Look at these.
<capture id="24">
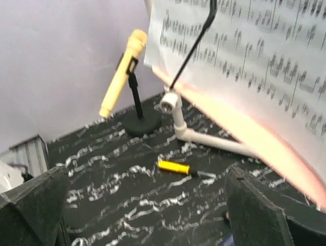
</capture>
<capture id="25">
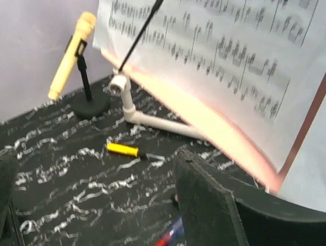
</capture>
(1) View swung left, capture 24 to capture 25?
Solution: No.
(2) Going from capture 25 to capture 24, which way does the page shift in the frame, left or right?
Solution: Right.
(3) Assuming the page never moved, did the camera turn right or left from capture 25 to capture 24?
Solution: Left.
